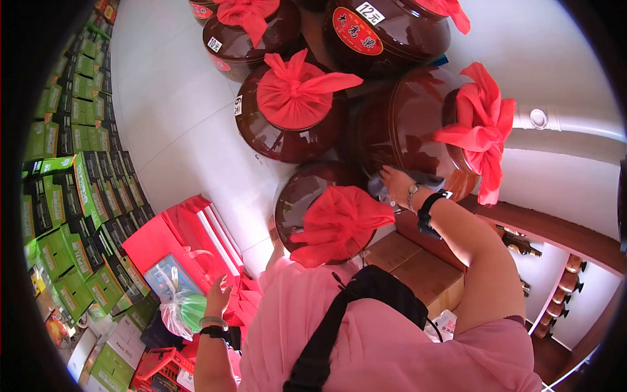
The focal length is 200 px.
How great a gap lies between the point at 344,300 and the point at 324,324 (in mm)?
114

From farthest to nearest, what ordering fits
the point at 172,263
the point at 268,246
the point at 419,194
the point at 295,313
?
1. the point at 268,246
2. the point at 172,263
3. the point at 419,194
4. the point at 295,313

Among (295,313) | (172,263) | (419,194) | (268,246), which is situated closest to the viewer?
(295,313)

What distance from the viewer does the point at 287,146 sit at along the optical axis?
30.79 inches

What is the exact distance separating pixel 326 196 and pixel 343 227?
10.7cm

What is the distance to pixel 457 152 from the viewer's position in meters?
0.39

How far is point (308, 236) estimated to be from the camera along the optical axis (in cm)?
60.9

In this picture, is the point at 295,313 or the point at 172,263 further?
the point at 172,263

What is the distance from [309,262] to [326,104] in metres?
0.51

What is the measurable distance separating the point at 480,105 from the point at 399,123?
17.23 inches

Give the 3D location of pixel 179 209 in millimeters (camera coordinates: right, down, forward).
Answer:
(-662, 17, 714)

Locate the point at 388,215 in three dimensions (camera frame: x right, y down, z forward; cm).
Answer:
(20.0, 3.2, 64.6)

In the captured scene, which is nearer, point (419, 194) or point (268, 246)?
point (419, 194)

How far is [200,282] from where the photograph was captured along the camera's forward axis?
701mm

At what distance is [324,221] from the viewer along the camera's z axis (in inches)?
23.92

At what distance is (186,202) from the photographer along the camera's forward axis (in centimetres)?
82.1

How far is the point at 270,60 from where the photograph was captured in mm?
472

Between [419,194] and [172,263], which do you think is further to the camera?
[172,263]

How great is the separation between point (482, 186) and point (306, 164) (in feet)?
2.02

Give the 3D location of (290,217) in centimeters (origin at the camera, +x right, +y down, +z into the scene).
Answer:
(-16.1, 5.1, 84.6)

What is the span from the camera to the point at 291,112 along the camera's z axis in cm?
53.9

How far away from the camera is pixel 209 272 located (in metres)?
0.74

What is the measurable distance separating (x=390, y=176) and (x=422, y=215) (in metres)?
0.15
